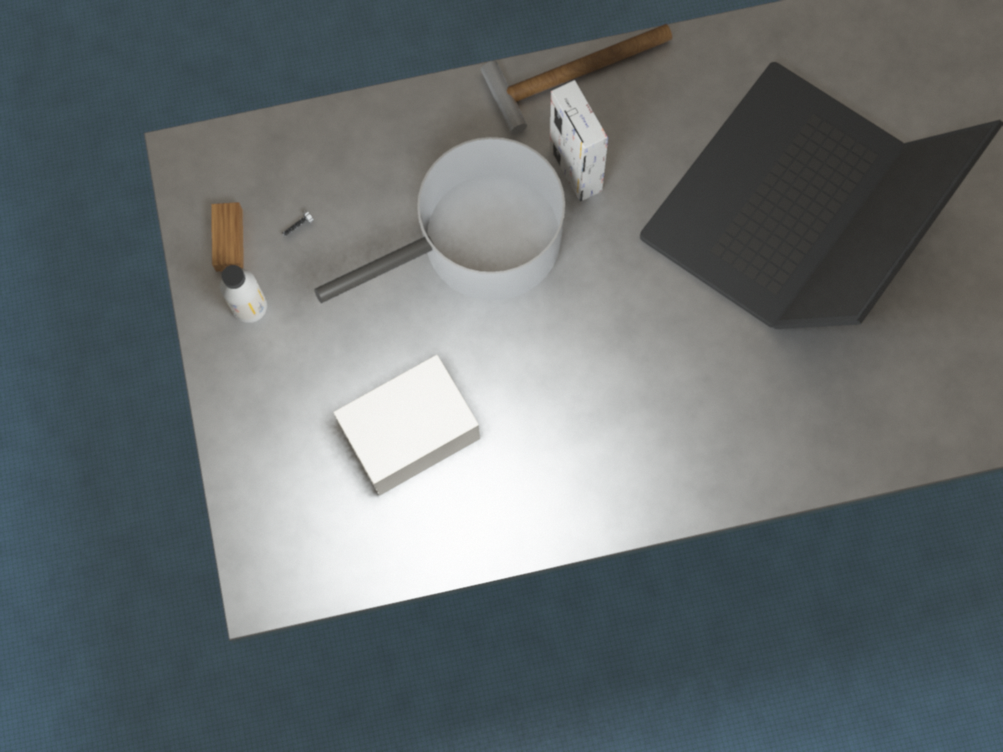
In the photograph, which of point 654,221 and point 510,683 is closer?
point 654,221

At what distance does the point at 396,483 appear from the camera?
6.642 feet

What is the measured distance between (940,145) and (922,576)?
103.0cm

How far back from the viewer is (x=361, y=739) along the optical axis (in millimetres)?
2730

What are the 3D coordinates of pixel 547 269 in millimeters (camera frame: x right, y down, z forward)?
(64, -149, 2096)

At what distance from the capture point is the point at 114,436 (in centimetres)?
289.9

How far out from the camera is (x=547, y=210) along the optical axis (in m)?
2.146

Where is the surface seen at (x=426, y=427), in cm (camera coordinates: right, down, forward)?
(-9.9, 6.8, 198.0)

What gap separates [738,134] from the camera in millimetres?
2166

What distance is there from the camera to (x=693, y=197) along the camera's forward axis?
2139 millimetres

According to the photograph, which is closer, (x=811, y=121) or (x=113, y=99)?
(x=811, y=121)

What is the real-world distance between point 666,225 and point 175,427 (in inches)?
47.32

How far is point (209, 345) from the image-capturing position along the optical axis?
210.3 centimetres

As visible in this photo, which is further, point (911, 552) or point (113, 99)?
point (113, 99)

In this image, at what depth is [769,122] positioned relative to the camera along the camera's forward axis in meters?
2.170

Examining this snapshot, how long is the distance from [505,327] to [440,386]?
0.525 feet

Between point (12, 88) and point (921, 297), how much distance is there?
76.96 inches
